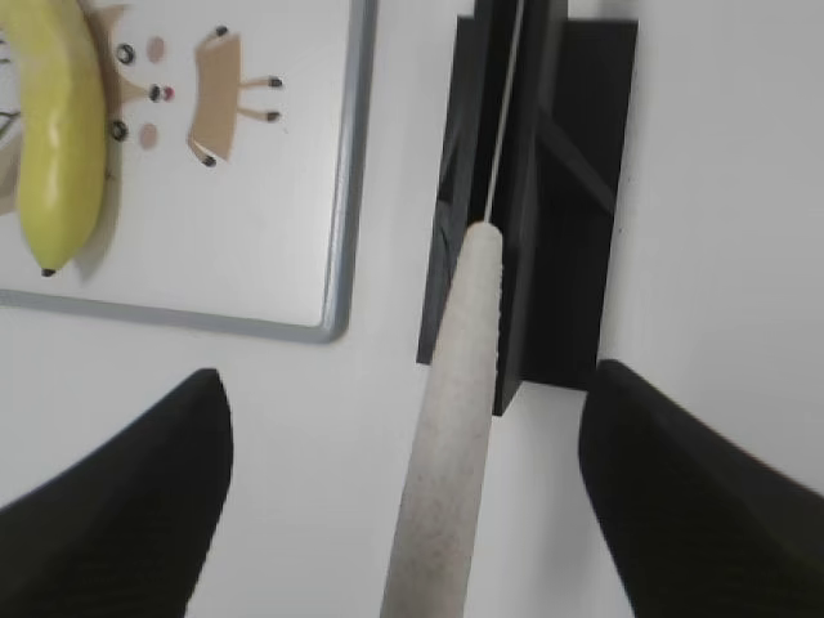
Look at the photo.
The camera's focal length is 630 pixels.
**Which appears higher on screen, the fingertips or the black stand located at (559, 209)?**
In the picture, the black stand located at (559, 209) appears higher than the fingertips.

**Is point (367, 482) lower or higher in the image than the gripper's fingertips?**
In the image, point (367, 482) appears lower than the gripper's fingertips.

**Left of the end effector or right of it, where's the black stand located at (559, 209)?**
Hmm, right.

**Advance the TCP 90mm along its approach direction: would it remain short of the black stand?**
Yes.

